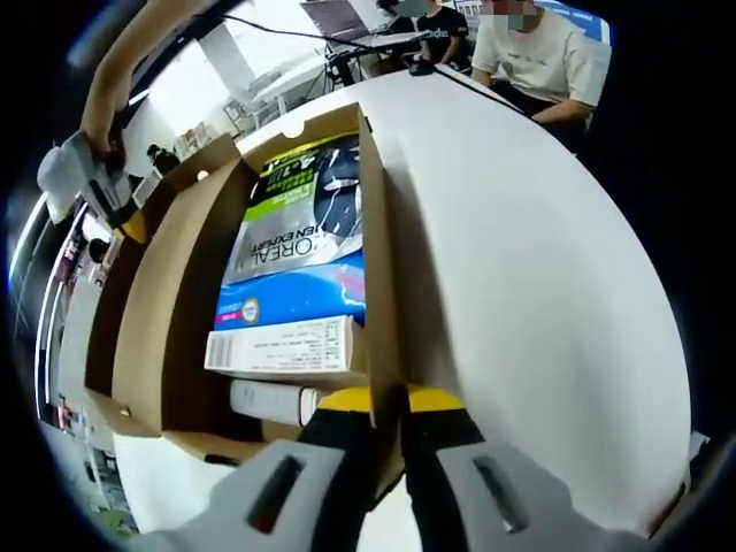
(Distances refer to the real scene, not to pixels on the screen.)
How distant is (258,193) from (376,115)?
0.295 metres

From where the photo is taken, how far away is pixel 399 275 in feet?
0.646

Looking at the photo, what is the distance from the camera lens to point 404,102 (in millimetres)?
383

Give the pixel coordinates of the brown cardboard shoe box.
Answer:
(377, 263)

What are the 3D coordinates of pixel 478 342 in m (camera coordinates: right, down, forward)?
(0.066, 0.043, 0.156)

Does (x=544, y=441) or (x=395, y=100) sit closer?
(x=544, y=441)

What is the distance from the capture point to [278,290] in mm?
144

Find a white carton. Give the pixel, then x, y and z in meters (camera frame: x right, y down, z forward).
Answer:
(283, 343), at (-0.053, 0.034, 0.119)

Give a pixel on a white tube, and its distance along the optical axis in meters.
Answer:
(271, 399), 0.137 meters

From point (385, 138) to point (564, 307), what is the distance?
0.313 metres

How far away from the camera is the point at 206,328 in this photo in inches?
6.02

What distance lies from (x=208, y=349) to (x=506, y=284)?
221mm

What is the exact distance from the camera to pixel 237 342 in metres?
0.127

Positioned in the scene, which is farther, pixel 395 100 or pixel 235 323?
pixel 395 100

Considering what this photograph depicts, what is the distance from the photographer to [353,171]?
0.177m

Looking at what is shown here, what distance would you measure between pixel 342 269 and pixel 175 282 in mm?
141

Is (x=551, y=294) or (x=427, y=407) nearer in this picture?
(x=427, y=407)

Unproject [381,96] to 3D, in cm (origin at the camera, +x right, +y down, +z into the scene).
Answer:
(-0.6, -41.3, 43.7)

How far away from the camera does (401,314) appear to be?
180 millimetres

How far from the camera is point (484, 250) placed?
0.190m
